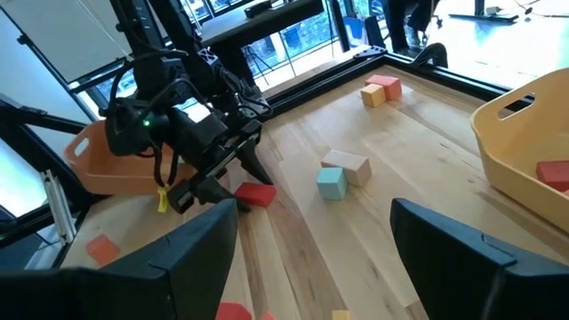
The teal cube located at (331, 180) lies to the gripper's right.
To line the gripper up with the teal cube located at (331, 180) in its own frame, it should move 4.0cm right and 9.6cm down.
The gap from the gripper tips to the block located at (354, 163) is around 27.5cm.
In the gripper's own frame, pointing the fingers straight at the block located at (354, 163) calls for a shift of 7.2cm right and 7.9cm down.
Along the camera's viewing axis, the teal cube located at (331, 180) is 36.3cm out.
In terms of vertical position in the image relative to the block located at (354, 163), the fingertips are further down.
